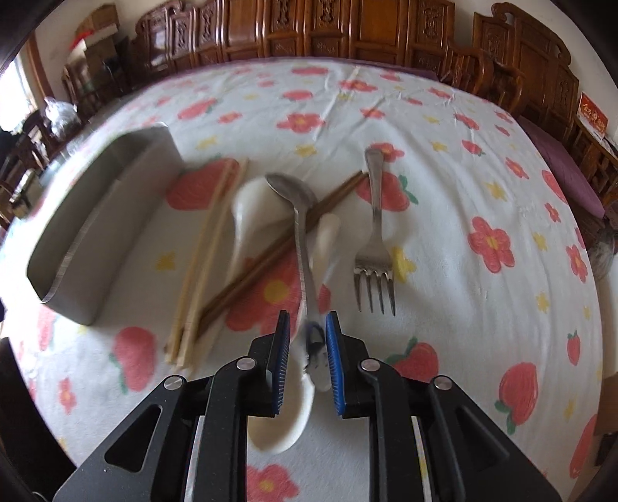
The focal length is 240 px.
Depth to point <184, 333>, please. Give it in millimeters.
124 mm

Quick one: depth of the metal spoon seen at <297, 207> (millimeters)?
159 mm

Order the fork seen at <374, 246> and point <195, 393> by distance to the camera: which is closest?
point <195, 393>

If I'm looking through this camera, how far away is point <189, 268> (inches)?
6.2 in

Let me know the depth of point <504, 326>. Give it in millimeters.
124 mm

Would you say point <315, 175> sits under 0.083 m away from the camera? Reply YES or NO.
NO

